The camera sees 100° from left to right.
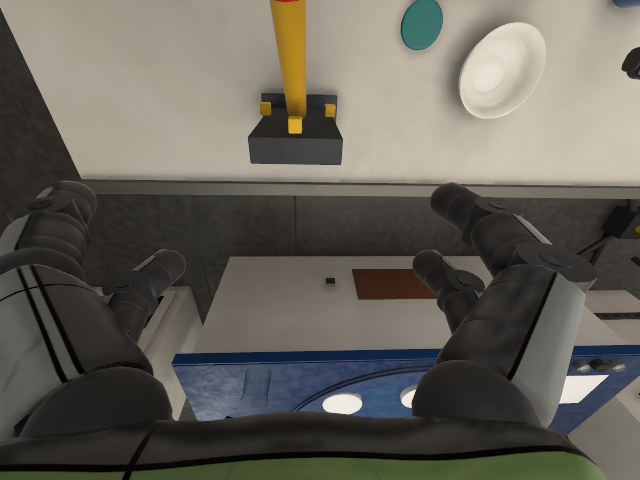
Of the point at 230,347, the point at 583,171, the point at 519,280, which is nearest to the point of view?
the point at 519,280

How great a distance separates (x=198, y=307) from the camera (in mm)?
1952

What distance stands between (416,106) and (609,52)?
1.223ft

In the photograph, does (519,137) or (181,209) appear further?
(181,209)

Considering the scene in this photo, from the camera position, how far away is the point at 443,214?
116mm

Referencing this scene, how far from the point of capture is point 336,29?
1.601 feet

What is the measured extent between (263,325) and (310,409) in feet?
1.362

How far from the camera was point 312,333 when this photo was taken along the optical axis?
1203mm

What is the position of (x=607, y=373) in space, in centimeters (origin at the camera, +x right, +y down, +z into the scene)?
(124.4, 57.8, 117.1)

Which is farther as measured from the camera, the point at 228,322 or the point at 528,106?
the point at 228,322

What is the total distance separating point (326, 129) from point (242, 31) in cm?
28.0

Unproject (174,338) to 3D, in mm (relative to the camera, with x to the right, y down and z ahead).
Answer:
(-869, 588, 1617)

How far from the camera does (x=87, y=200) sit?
105mm

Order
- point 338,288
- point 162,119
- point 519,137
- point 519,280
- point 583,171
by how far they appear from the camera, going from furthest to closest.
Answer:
point 338,288
point 583,171
point 519,137
point 162,119
point 519,280

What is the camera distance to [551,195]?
2.217ft

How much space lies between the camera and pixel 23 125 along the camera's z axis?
125.3 centimetres

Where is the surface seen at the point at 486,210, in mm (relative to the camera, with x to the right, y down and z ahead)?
(59, -10, 96)

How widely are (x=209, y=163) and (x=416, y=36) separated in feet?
1.585

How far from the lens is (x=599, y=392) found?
1263 millimetres

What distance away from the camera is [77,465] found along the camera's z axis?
28 millimetres

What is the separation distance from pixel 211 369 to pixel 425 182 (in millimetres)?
994

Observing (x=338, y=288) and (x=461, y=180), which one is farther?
(x=338, y=288)

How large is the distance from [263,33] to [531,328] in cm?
60.0
